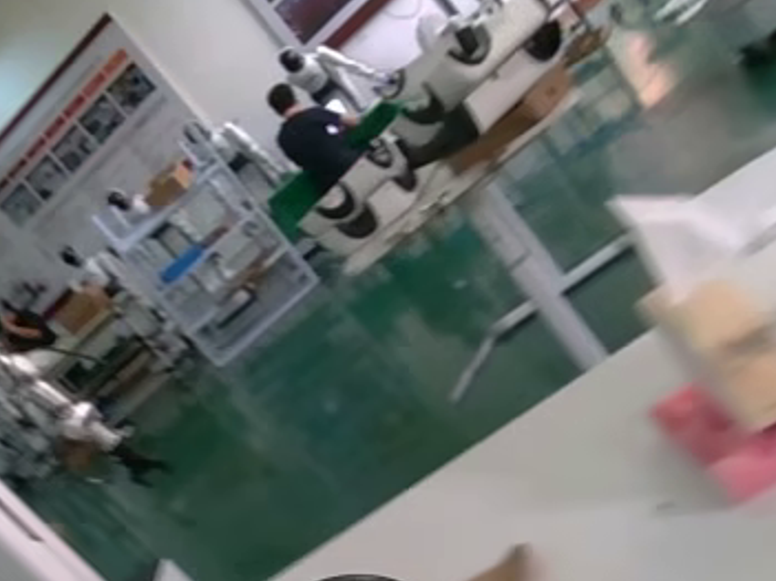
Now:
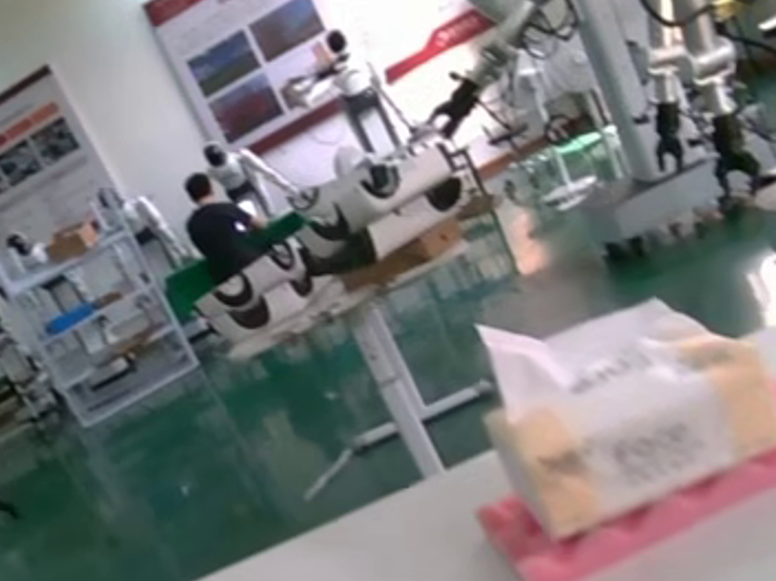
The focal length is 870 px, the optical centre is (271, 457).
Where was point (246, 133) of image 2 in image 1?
[319, 29]
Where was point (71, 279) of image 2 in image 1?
[176, 223]
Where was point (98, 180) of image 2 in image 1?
[181, 117]
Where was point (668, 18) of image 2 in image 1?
out of view
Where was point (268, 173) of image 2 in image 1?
[350, 65]
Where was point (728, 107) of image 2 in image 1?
out of view
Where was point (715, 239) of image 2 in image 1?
out of view
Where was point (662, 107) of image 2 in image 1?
out of view
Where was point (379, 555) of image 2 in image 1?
[542, 474]
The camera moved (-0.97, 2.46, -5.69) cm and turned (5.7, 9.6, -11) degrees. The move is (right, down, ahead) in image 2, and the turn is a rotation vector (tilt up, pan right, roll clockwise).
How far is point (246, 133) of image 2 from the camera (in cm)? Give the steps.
In image 1: (319, 29)
Lens distortion: small
Without the rotation = (319, 29) rotated by (-5.7, -9.6, 11) degrees = (244, 135)
Disparity in x = 244 - 246 = -2 px, too small to triangulate
Estimated depth ~ 672.5 cm
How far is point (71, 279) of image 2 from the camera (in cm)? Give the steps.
In image 1: (176, 223)
Lens distortion: small
Without the rotation = (176, 223) rotated by (-5.7, -9.6, 11) degrees = (68, 280)
Disparity in x = 68 - 71 = -3 px, too small to triangulate
Estimated depth ~ 653.0 cm
